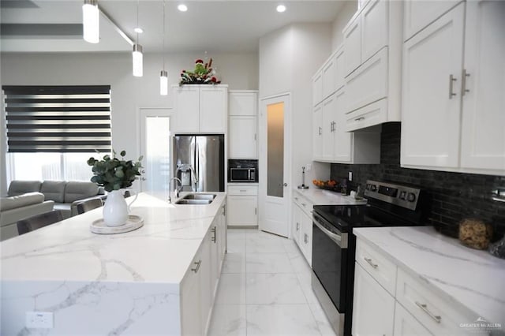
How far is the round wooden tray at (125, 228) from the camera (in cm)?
147.5
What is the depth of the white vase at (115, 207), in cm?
147.6
